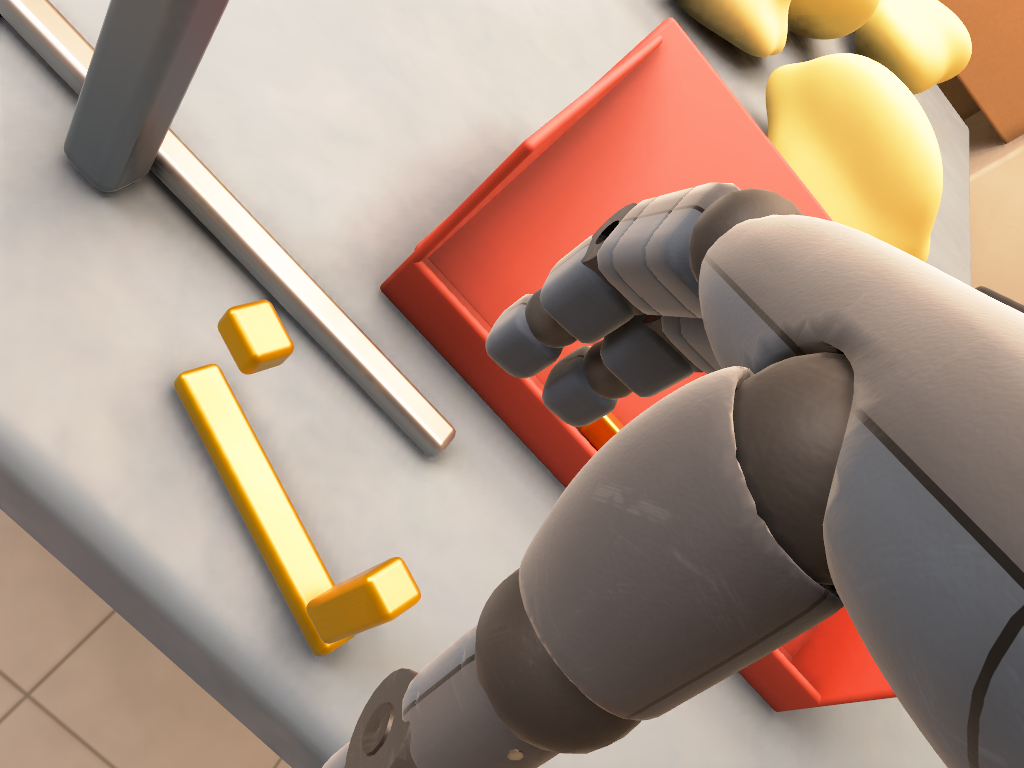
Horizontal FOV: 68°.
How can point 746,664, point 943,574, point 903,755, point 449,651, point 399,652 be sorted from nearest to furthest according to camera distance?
point 943,574 < point 746,664 < point 449,651 < point 399,652 < point 903,755

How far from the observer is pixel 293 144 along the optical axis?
0.35 metres

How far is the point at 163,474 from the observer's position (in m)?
0.25

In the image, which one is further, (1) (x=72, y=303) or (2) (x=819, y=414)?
(1) (x=72, y=303)

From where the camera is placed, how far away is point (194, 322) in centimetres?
28.3

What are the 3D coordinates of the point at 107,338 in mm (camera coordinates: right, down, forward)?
(-140, -16, 260)

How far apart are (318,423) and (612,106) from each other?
0.720 ft

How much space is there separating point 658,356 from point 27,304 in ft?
0.69

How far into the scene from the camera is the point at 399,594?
0.23m

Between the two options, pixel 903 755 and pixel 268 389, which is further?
pixel 903 755

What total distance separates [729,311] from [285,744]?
24.3 cm

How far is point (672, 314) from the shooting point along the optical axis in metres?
0.14

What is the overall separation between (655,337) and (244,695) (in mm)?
191

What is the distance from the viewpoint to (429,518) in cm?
31.2

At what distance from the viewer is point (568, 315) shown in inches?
6.40

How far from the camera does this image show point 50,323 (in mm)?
250

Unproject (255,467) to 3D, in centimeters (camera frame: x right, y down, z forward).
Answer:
(-9.0, 2.9, 26.3)

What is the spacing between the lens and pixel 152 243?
0.28 meters

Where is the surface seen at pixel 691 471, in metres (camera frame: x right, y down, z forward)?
(0.017, 0.008, 0.072)

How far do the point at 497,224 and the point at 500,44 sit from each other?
197mm

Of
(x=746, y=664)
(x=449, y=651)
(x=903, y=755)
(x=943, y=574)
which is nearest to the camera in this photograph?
(x=943, y=574)

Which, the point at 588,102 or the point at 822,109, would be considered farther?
the point at 822,109

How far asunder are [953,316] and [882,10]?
1191mm
